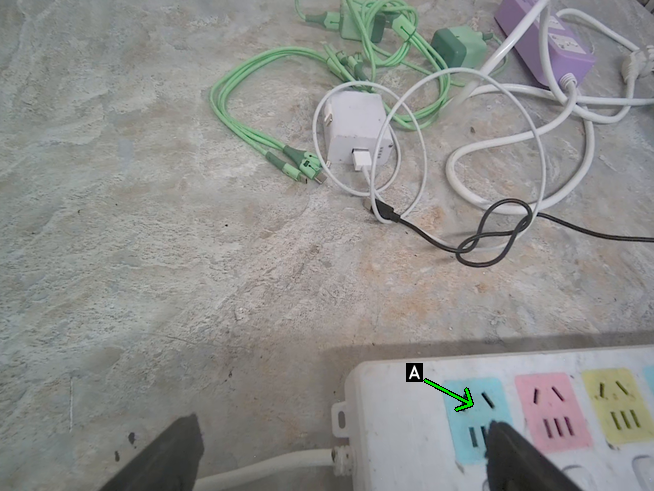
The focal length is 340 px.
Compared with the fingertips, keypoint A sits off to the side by 7 cm right.
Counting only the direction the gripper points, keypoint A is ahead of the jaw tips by 5 cm.
